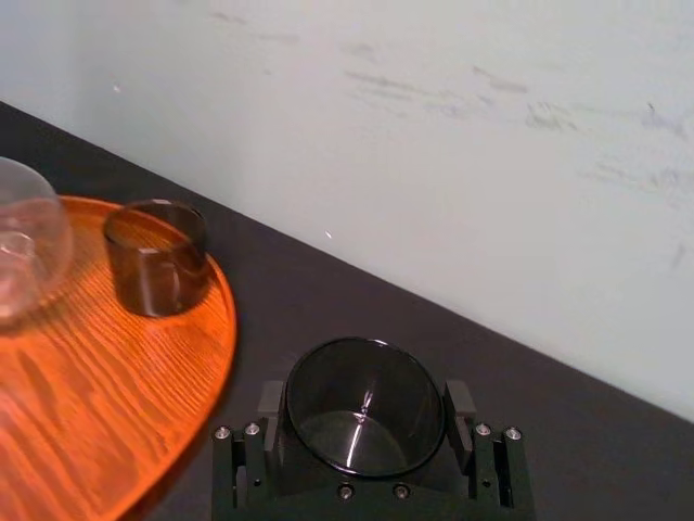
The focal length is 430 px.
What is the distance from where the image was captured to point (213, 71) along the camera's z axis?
15.92 inches

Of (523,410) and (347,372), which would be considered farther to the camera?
(523,410)

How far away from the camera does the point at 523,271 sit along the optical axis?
339mm

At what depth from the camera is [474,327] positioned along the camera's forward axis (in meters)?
0.36

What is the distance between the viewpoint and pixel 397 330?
1.131 ft

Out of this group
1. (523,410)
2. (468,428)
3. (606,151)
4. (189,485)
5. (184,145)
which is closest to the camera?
(468,428)

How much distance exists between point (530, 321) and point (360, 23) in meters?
0.27

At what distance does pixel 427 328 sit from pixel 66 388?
0.832ft

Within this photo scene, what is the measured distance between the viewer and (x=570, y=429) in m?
0.29

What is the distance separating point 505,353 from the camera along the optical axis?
34.4 cm

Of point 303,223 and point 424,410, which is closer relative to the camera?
point 424,410

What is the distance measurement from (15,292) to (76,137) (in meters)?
0.39

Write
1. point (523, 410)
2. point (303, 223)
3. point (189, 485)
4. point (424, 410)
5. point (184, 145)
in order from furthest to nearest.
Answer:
point (184, 145) → point (303, 223) → point (523, 410) → point (189, 485) → point (424, 410)

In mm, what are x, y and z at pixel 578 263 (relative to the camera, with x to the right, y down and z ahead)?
(170, -3, 315)

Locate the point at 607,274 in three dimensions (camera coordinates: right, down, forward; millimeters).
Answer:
(187, 5, 307)

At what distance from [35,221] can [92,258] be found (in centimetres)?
8.5

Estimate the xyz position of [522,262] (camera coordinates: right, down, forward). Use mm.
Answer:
(136, -4, 335)

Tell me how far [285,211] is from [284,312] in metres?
0.13

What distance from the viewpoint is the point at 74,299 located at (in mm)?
306

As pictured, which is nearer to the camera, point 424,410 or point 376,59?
point 424,410

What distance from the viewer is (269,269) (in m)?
0.38

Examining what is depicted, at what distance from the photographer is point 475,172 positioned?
32.4 centimetres

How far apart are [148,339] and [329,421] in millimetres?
155
